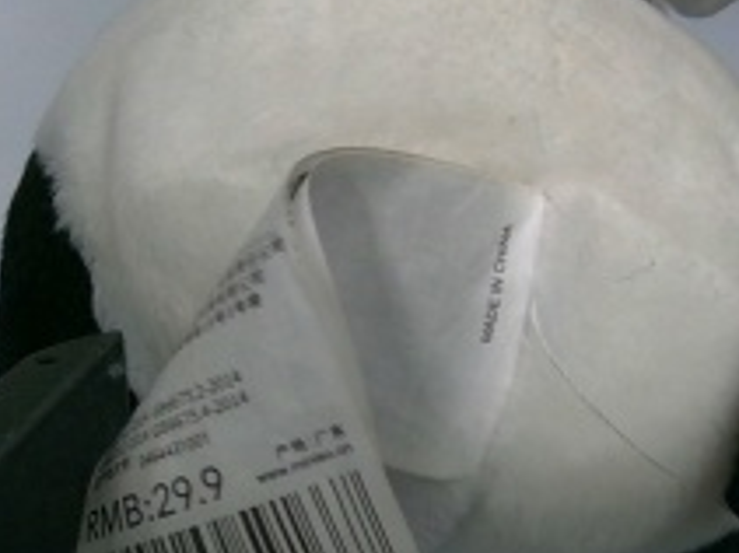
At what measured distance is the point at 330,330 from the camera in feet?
0.26

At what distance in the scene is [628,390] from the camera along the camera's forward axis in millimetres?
88

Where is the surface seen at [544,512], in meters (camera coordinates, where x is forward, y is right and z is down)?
(0.086, 0.020, 0.027)

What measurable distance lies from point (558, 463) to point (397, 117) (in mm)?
45

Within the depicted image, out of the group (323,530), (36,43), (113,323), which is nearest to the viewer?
(323,530)

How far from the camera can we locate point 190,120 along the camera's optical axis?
0.309ft

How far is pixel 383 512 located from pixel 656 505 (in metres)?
0.04

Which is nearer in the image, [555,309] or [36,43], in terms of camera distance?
[555,309]

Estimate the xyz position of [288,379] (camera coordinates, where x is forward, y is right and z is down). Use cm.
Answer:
(7.8, -0.8, 1.1)

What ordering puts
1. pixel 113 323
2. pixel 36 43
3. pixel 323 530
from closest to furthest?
pixel 323 530, pixel 113 323, pixel 36 43

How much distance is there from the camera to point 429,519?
0.279 ft

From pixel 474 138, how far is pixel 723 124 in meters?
0.04

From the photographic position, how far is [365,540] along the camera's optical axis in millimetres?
76

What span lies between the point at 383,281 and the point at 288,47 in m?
0.03

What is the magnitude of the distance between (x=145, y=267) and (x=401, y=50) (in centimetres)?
4.4

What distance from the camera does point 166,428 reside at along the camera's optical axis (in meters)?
0.08

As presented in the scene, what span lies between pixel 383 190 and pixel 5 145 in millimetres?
231

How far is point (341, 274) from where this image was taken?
0.08m

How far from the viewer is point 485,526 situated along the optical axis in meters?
0.09

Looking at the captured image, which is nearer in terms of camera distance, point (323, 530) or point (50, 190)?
point (323, 530)

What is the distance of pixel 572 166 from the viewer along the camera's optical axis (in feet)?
0.30

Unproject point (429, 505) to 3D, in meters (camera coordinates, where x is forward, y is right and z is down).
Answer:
(0.085, 0.007, 0.026)
